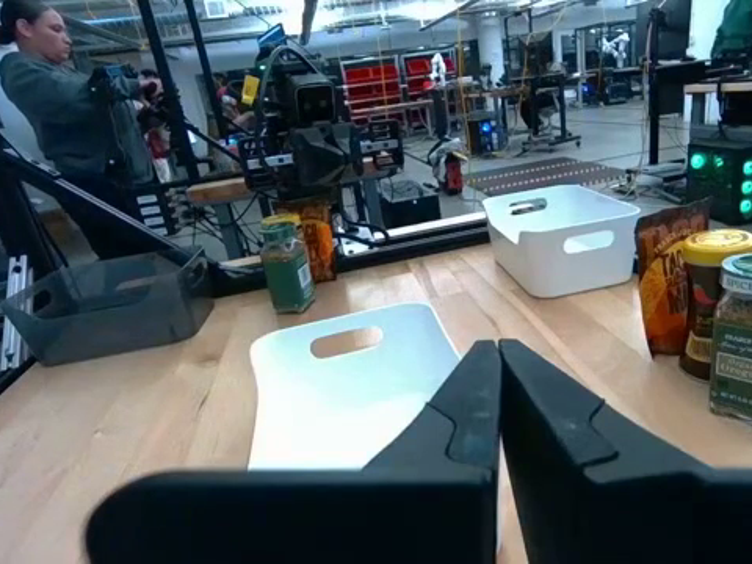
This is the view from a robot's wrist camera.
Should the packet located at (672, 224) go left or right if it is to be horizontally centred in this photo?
Left
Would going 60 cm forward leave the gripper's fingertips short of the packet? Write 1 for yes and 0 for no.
0
